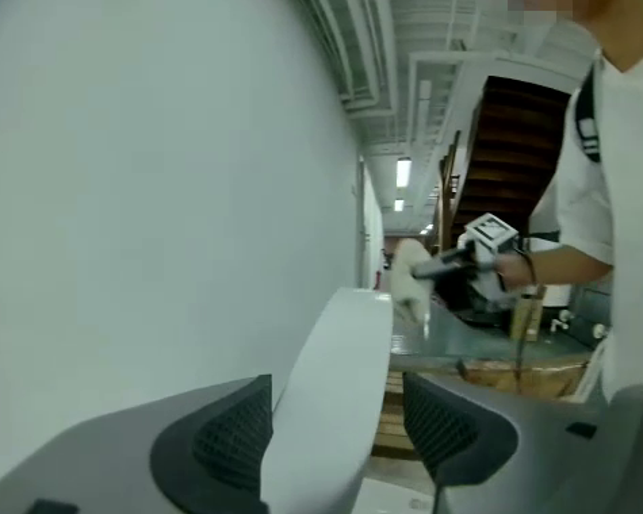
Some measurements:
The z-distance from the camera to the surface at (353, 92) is 1.63m.
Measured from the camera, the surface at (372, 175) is 3.69m away.
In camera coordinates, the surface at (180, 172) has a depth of 0.40m.
